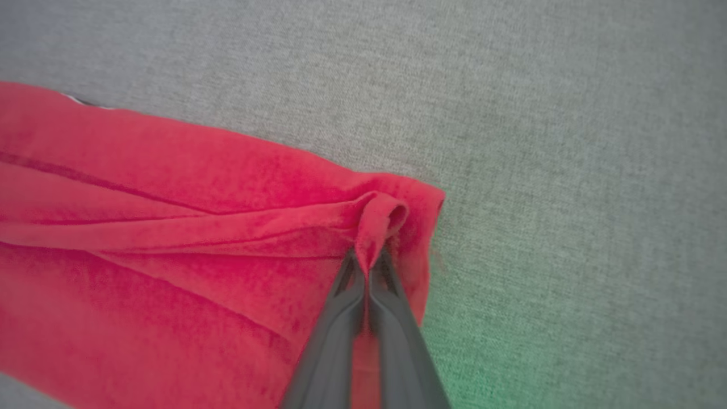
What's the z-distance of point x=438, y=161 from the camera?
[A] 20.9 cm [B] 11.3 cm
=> B
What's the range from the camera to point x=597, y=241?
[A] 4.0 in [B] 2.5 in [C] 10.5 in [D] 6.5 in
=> A
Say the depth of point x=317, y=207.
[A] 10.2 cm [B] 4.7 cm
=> A
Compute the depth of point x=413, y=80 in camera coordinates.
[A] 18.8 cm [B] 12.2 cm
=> B
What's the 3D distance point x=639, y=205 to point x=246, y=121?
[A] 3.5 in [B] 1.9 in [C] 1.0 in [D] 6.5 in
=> D
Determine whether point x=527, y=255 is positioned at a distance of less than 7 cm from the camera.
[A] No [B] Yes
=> A
